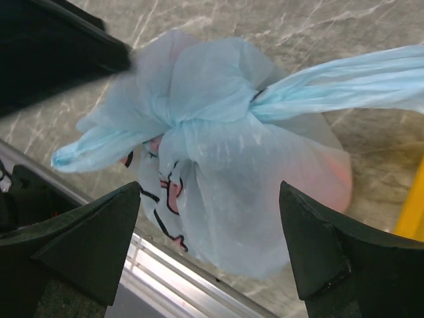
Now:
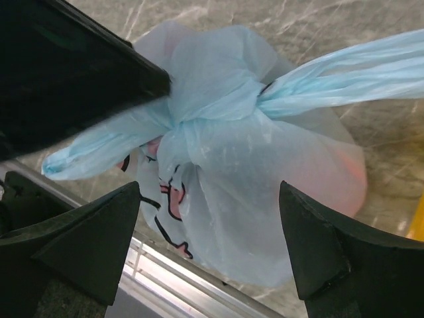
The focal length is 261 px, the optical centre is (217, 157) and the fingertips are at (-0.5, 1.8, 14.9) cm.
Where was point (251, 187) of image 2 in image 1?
[241, 183]
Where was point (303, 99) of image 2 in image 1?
[290, 105]
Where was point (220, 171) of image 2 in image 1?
[214, 167]
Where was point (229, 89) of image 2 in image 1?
[225, 93]
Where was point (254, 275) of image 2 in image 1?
[243, 266]
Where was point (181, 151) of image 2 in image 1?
[180, 148]
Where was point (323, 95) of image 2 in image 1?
[307, 102]
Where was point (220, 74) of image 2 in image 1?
[218, 80]
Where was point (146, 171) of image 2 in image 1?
[148, 166]
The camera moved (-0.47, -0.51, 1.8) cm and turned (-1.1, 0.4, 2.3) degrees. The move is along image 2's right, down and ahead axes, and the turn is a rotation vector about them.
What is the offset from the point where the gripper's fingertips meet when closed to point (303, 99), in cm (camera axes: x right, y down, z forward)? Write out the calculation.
Match in image 1: (290, 105)
Lens distortion: small
Corrected for the turn = (290, 105) rotated by (1.1, -0.4, -2.3) degrees = (286, 97)
Parallax in x = 286 - 303 = -17 px
Pixels from centre = 286 - 217 = 69 px
Depth = (focal length * move right - pixels from centre * move ahead) / parallax = (261 * (-0.47) - 69 * 1.8) / (-17) = (-122.67 - 124.2) / (-17) = -246.87 / (-17) = 14.5 cm
Right of the camera = (x - centre x) * depth / focal length = (303 - 217) * 14.5 / 261 = 4.8 cm
Down from the camera = (y - centre y) * depth / focal length = (99 - 157) * 14.5 / 261 = -3.2 cm
Offset = (right, down, depth) - fingertips = (4.8, -3.2, 14.5) - (-0.5, 1.8, 14.9) = (5.3, -5.0, -0.4) cm
Between the fingers? no
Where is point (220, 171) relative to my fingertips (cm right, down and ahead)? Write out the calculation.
Match in image 1: (214, 167)
Lens distortion: small
Corrected for the turn = (214, 167) rotated by (1.1, -0.4, -2.3) degrees = (212, 162)
Parallax in y = 162 - 171 = -9 px, too small to triangulate
Depth by eye ≈ 16.2 cm
Right of the camera = (x - centre x) * depth / focal length = (220 - 217) * 16.2 / 261 = 0.2 cm
Down from the camera = (y - centre y) * depth / focal length = (171 - 157) * 16.2 / 261 = 0.9 cm
Offset = (right, down, depth) - fingertips = (0.2, 0.9, 16.2) - (-0.5, 1.8, 14.9) = (0.7, -0.9, 1.3) cm
Between the fingers? no
